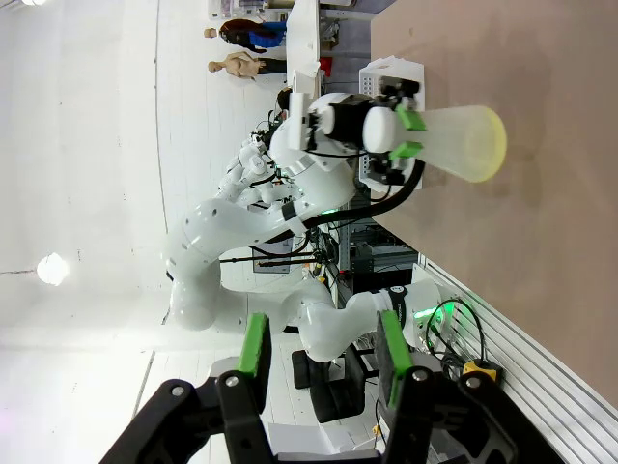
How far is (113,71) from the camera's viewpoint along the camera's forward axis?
3.639 metres

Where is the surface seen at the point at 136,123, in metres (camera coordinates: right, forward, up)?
(-2.225, 3.924, 1.453)

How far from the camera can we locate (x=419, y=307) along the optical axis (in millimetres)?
874

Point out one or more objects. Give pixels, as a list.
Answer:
- flask (463, 141)

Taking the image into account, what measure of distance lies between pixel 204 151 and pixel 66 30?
2.730 metres

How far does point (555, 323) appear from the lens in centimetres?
36.7

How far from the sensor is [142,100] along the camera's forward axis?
3867 mm

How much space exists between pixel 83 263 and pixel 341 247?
13.079ft

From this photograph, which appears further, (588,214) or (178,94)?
(178,94)

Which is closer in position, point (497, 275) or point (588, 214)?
point (588, 214)

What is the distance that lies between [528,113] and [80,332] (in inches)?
171.96

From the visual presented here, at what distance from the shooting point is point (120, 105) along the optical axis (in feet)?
12.464

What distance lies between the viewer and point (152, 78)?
3.830m

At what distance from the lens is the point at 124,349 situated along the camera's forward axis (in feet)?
10.461

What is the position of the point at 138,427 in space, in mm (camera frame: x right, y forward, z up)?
(-47, 78, -52)

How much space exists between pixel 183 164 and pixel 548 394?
4484 millimetres

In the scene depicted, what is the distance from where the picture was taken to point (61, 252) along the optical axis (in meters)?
3.986

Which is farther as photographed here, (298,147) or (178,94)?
(178,94)
